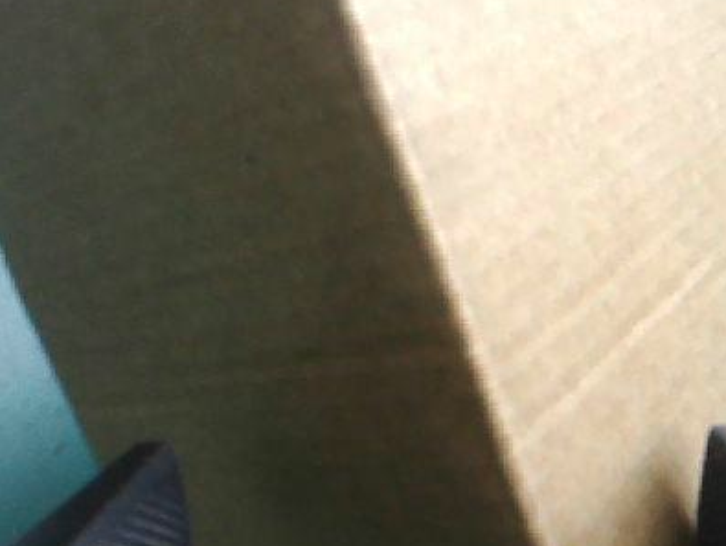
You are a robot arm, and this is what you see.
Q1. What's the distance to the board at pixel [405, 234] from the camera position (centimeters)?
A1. 9.2

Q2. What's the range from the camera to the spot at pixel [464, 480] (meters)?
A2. 0.099

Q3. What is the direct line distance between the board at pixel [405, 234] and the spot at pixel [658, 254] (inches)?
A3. 2.2

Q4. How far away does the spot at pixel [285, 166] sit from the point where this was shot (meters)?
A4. 0.100

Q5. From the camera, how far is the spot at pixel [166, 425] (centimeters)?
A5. 13.9

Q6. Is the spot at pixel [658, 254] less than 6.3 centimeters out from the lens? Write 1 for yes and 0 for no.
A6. 0

